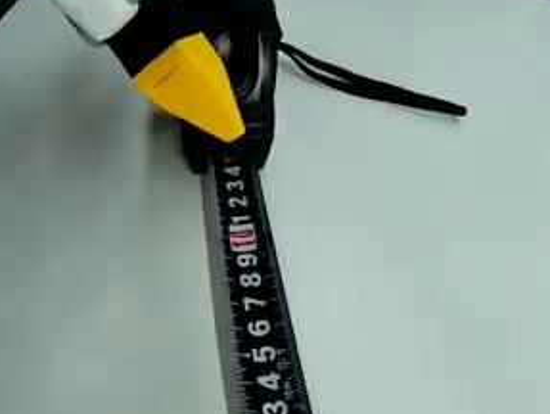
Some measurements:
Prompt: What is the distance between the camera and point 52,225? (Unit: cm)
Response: Maybe 17.4 cm.

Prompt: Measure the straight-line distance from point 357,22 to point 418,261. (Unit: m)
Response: roughly 0.254 m

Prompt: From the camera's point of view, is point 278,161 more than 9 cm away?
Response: yes

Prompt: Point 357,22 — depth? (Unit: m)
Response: Around 0.337 m.

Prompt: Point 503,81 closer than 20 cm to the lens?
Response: no

